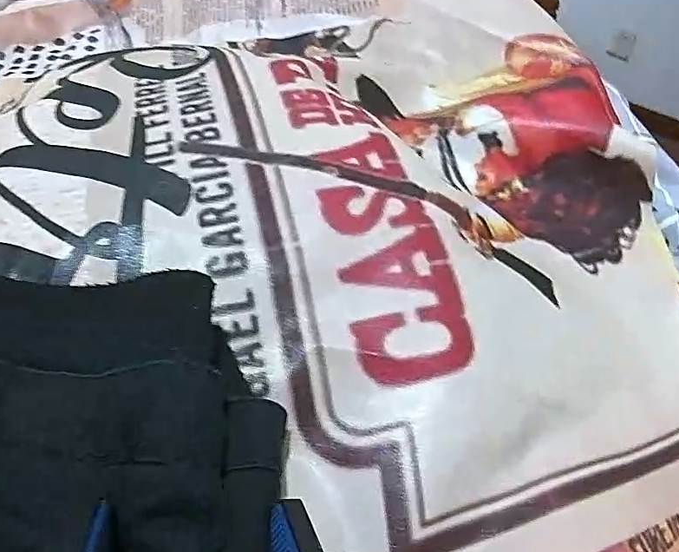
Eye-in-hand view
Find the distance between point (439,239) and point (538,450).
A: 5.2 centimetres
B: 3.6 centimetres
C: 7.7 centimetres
C
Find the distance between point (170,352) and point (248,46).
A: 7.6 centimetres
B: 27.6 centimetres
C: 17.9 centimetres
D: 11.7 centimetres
B
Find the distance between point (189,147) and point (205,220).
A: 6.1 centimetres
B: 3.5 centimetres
B
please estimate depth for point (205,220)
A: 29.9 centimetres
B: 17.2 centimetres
B
